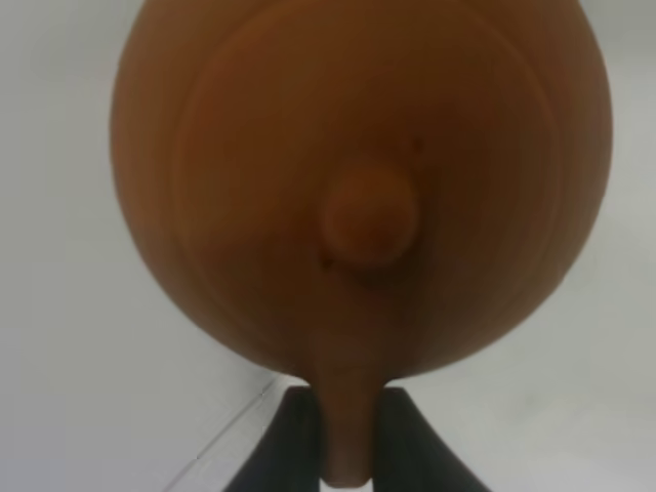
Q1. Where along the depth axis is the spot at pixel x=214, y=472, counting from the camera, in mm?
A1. 403 mm.

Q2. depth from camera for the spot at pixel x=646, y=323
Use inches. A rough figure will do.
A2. 12 in.

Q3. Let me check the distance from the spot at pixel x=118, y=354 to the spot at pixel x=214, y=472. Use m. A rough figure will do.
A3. 0.10 m.

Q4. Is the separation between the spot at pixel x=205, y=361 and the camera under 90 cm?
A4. Yes.

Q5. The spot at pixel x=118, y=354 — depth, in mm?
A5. 381 mm.

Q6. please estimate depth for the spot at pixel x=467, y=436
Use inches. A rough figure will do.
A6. 18 in.

